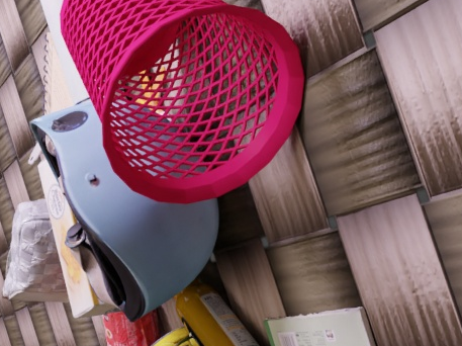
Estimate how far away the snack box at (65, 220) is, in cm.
115.9
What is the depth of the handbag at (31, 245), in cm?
129.5
